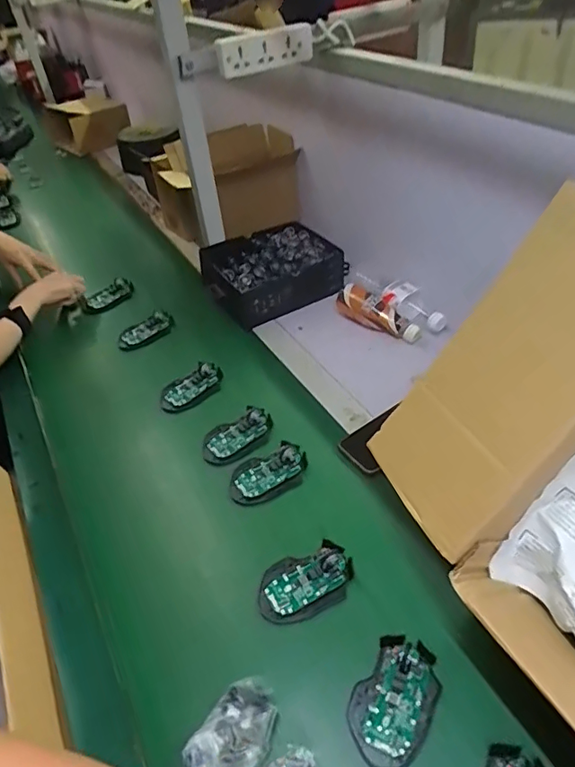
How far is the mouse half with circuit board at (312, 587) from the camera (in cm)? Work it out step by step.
Opposite edges: (259, 607), (352, 560)
Physical span ≈ 12.1 cm
Span in the image = √((352 − 259)² + (607 − 560)²) = 104 px
Focal length ≈ 510 px
Depth = focal length × physical span ÷ span in the image = 510 × 12.1 ÷ 104 = 59.3 cm
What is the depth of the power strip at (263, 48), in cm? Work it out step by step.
Opposite edges: (217, 60), (313, 38)
Physical span ≈ 16.0 cm
Span in the image = √((313 − 217)² + (60 − 38)²) = 98 px
Depth = focal length × physical span ÷ span in the image = 510 × 16.0 ÷ 98 = 83.3 cm
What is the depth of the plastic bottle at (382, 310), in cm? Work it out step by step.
Opposite edges: (338, 293), (419, 334)
Physical span ≈ 16.7 cm
Span in the image = √((419 − 338)² + (334 − 293)²) = 91 px
Depth = focal length × physical span ÷ span in the image = 510 × 16.7 ÷ 91 = 93.6 cm
